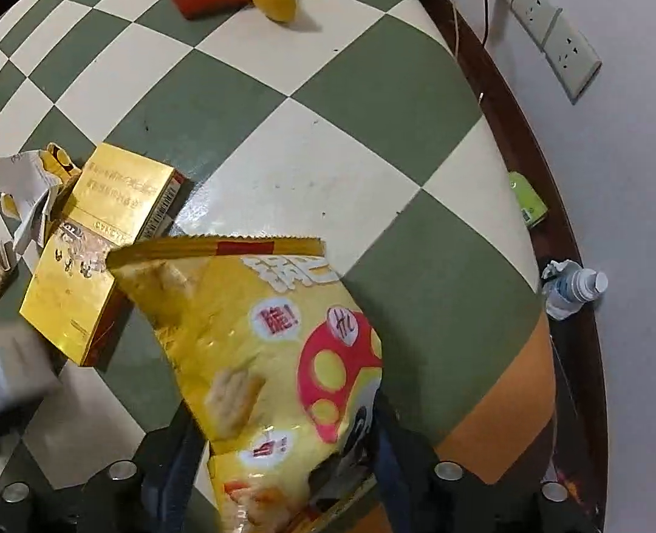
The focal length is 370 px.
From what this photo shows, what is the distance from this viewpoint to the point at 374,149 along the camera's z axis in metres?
0.16

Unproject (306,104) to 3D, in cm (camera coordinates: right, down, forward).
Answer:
(-0.8, -7.6, 16.4)

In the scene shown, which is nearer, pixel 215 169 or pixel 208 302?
pixel 208 302

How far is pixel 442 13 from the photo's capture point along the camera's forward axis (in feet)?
2.03

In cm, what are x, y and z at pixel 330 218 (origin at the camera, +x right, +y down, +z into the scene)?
(0.1, -2.0, 15.2)

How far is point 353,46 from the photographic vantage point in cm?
17.0

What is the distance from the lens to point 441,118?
0.516ft

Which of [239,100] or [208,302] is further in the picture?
[239,100]

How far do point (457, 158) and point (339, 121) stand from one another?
54 millimetres

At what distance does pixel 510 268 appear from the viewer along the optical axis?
14.1cm

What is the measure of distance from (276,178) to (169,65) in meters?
0.11

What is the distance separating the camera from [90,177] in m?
0.15

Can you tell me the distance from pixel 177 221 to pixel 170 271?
0.09 m

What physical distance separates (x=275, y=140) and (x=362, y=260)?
0.07 m

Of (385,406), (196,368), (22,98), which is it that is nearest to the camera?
(196,368)

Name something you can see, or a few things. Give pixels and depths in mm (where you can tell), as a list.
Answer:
- green-and-cream checked cloth (348, 145): 158 mm
- yellow snack bag (269, 352): 81 mm
- small green packet (527, 200): 525 mm
- gold box (99, 249)
- plastic bottle (573, 288): 439 mm

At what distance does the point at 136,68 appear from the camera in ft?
0.60

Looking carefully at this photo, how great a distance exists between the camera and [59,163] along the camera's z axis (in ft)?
0.53
